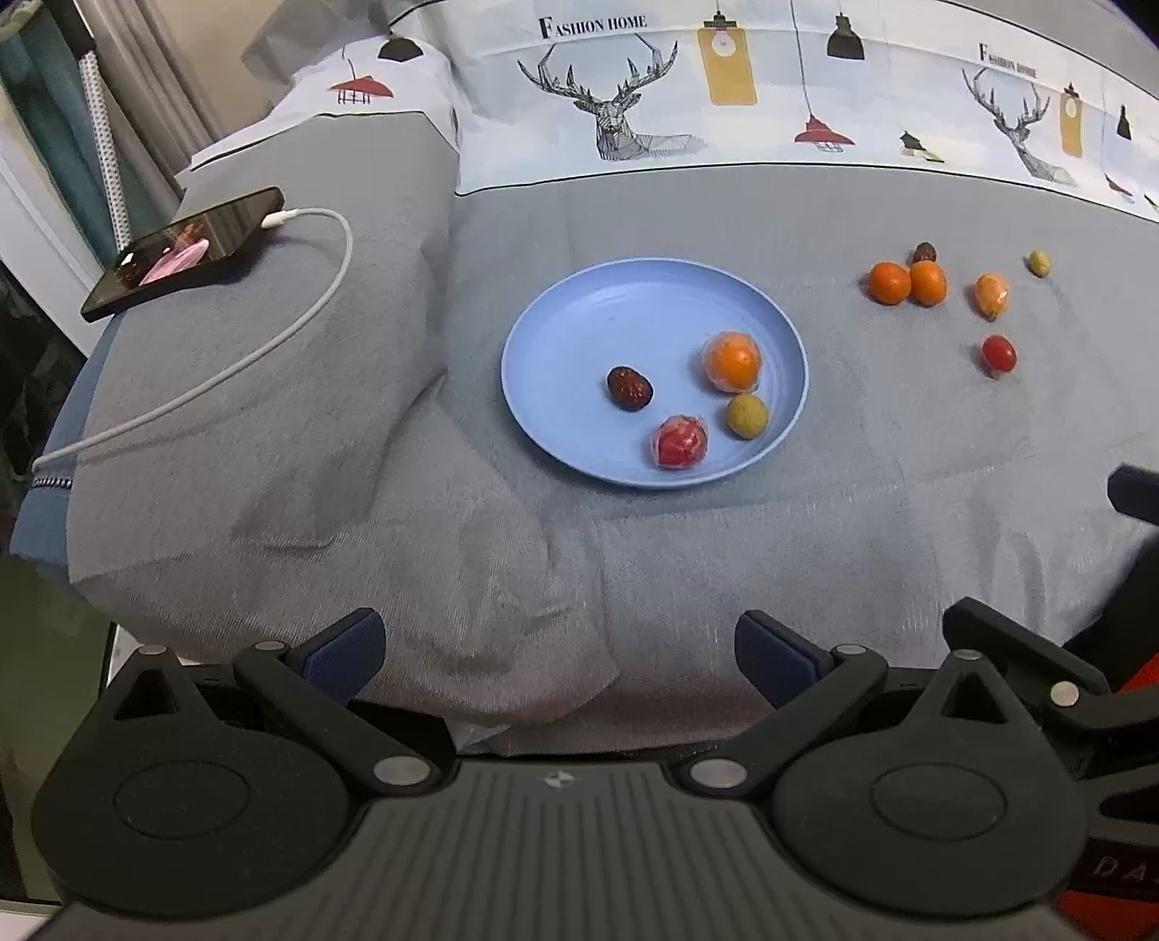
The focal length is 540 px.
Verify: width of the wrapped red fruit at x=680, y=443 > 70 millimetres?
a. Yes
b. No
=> b
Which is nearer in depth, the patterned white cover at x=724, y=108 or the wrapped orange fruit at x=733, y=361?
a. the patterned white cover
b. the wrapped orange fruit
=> b
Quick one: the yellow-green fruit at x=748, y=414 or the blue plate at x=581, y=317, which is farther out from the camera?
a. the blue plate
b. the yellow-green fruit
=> a
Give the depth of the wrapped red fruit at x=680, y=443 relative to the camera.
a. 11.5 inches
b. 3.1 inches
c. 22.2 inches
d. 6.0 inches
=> a
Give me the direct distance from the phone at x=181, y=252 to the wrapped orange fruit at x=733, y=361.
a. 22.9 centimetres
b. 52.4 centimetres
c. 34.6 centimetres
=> c
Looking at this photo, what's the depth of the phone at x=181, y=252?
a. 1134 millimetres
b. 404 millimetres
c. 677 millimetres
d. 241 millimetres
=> d
